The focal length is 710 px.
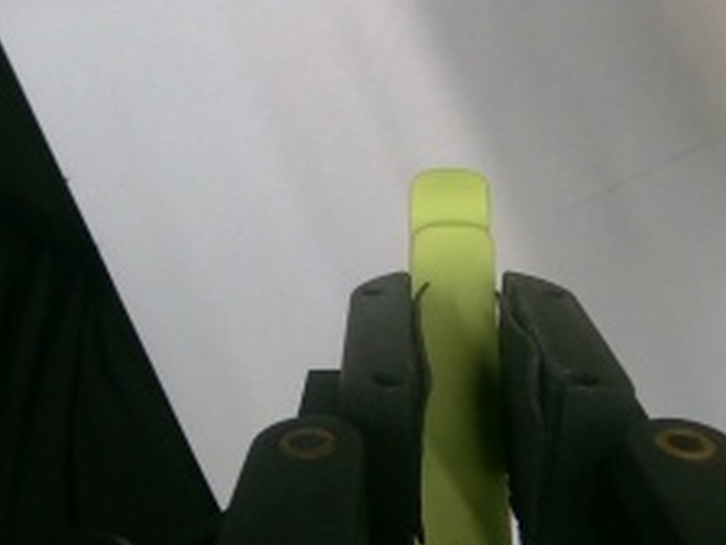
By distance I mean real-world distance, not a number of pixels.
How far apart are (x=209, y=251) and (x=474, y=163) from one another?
0.14 m

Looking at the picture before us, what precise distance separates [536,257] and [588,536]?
0.27m

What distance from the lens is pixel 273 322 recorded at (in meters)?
0.35

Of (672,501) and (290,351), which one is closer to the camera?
(672,501)

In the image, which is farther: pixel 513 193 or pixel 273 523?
pixel 513 193

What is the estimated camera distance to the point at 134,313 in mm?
359

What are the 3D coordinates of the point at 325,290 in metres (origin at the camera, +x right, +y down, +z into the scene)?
(-0.018, 0.009, 0.349)

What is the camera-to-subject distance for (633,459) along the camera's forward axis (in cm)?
6.8

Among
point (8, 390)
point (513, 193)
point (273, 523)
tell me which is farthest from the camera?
point (8, 390)

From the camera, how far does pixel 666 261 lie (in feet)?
1.09

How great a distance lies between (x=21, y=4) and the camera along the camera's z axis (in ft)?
1.21

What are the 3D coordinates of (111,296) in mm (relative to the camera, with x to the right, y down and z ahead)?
(-154, 16, 442)

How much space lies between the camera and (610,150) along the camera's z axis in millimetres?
336

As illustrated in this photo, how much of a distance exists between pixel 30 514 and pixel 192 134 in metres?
0.24

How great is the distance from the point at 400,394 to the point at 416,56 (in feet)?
0.97

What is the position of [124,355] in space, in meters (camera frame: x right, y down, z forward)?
(-0.144, 0.051, 0.433)

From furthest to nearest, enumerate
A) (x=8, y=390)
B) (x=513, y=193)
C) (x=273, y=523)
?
(x=8, y=390), (x=513, y=193), (x=273, y=523)

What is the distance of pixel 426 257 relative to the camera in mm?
106

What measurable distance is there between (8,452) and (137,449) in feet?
0.24

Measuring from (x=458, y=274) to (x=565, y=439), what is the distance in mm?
35

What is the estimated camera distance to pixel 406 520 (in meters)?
0.08

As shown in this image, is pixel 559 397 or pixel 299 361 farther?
pixel 299 361

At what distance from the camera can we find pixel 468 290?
103 millimetres
